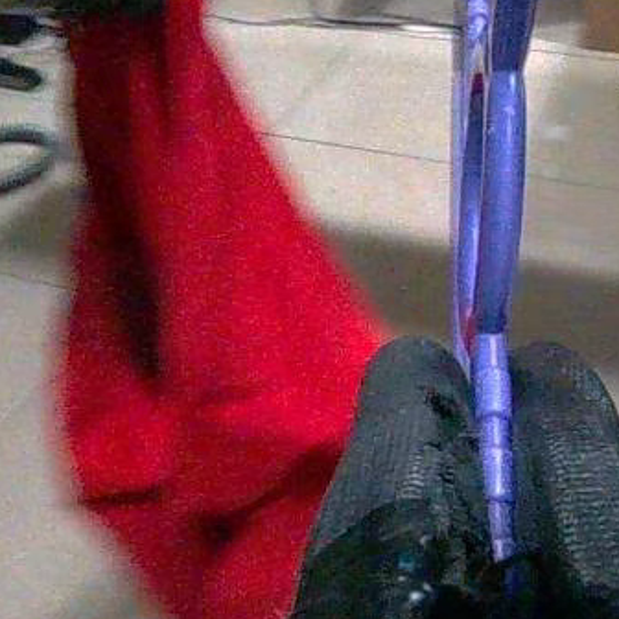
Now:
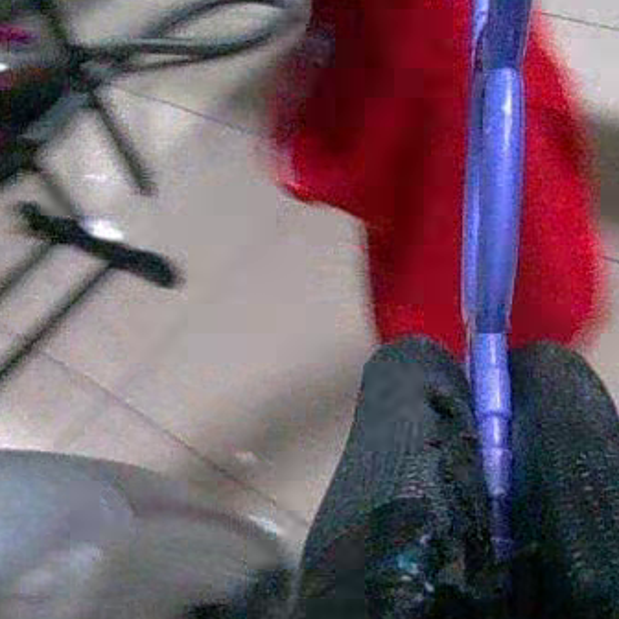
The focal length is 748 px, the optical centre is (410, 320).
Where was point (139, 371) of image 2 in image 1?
out of view
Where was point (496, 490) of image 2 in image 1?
on the gripper
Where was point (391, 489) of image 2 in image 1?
on the gripper
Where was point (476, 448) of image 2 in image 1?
on the gripper
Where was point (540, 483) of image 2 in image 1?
on the gripper
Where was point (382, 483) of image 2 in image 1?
on the gripper
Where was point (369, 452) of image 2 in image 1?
on the gripper
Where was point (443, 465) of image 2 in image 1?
on the gripper
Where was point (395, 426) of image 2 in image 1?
on the gripper
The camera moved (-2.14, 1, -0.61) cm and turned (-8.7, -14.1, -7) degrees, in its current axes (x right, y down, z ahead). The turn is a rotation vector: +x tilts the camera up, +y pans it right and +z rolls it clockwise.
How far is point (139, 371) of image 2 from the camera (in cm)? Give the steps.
Same point in image 1: out of view, so can't triangulate
Estimated depth ≈ 113.3 cm
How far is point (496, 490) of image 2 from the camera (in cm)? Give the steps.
Same point in image 1: it moves with the camera, so can't triangulate
Estimated depth ≈ 7.5 cm
